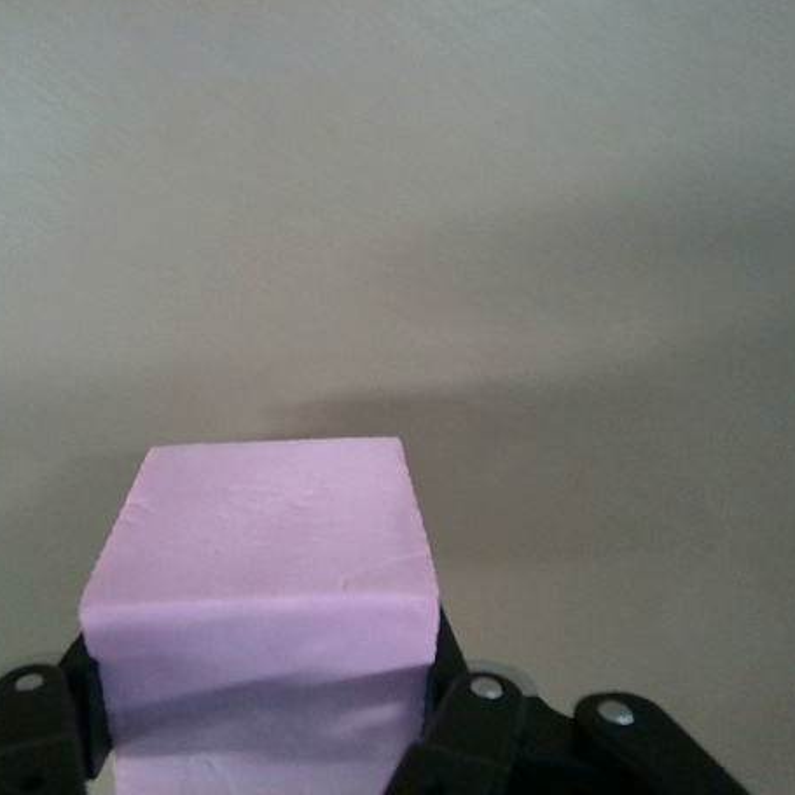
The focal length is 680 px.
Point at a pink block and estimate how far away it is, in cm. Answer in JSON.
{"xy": [261, 601], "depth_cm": 11.4}
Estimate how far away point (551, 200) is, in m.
0.209
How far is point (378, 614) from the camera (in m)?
0.114
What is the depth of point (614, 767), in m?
0.098
